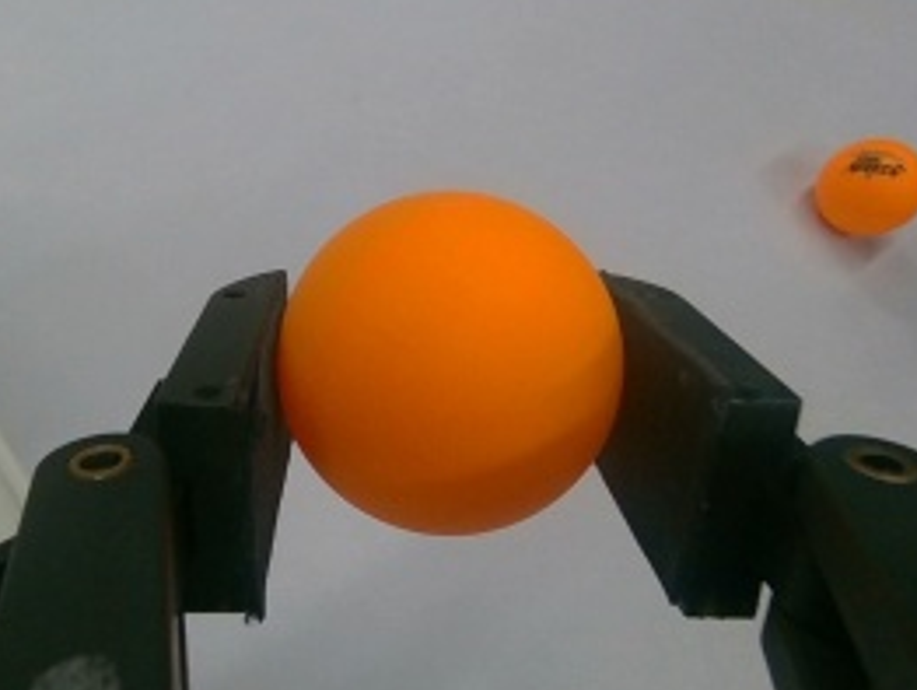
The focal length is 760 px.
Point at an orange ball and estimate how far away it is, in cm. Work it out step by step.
Location: (873, 187)
Endpoints: (873, 138), (873, 232)
Apparent span = 232 - 138 = 94 px
True span ≈ 3.9 cm
Distance = focal length * true span / apparent span = 760 * 3.9 / 94 = 31.5 cm
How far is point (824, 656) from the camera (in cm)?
6.7
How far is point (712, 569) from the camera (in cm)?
7.7
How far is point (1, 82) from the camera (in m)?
0.27
